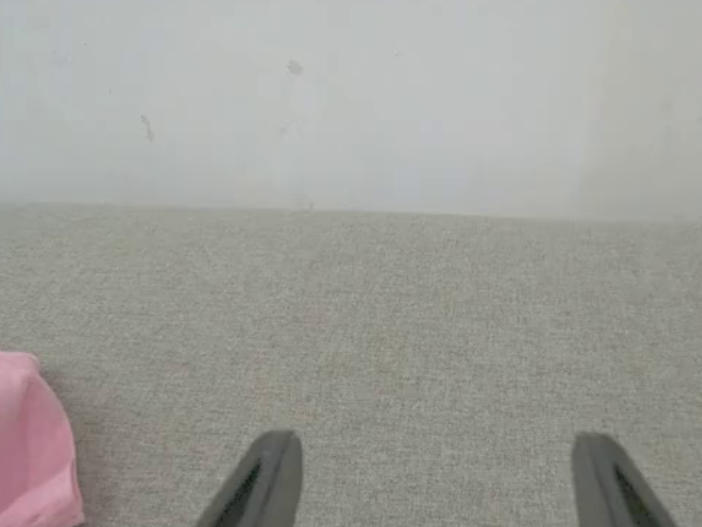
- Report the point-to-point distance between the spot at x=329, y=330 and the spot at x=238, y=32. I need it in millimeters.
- 291 millimetres
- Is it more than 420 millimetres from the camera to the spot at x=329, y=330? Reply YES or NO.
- NO
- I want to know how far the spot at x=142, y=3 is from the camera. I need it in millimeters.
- 543 millimetres
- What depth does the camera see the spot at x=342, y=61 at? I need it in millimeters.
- 536 millimetres
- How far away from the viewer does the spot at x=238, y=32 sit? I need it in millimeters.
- 540 millimetres
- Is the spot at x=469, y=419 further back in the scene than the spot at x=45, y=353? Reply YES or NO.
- NO
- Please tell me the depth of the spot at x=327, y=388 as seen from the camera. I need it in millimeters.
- 295 millimetres
